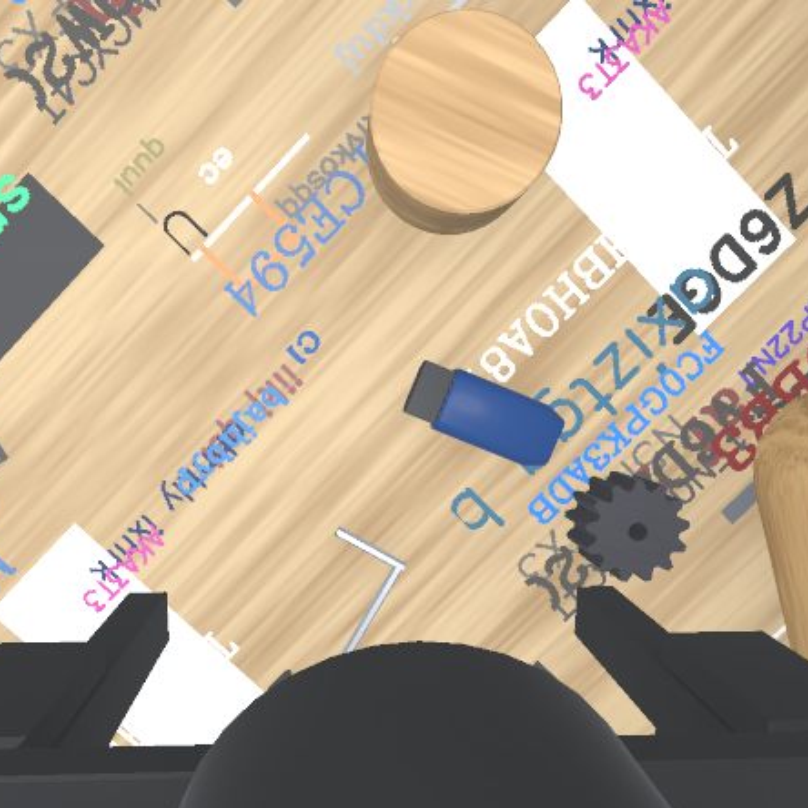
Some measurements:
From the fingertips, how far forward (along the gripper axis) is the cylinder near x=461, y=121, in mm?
15 millimeters or so.

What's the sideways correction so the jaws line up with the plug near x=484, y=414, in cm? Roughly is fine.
Estimate: 3 centimeters to the right.

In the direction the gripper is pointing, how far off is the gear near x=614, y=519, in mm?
Roughly 19 millimeters.

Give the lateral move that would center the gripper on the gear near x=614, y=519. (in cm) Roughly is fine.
Probably 7 centimeters to the right.

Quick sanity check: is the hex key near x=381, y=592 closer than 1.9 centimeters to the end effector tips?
nope

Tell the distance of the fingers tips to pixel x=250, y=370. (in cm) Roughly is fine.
I estimate 8 centimeters.

